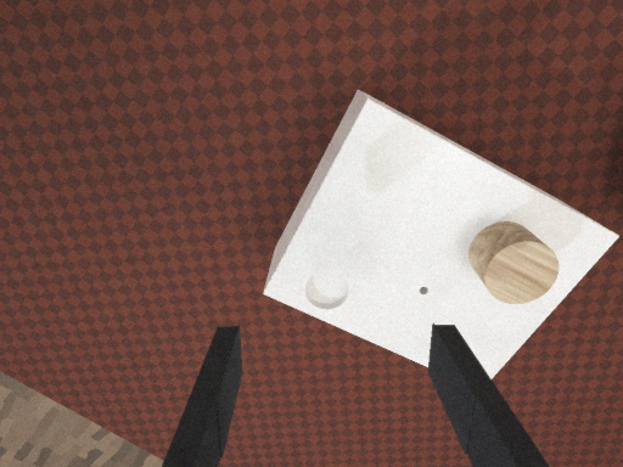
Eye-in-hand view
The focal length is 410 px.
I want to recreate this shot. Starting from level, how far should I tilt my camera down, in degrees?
67

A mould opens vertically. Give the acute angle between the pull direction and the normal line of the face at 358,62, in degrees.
0

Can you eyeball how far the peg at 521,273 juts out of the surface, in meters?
0.02

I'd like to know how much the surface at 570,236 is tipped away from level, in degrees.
0

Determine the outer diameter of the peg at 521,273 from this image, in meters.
0.03

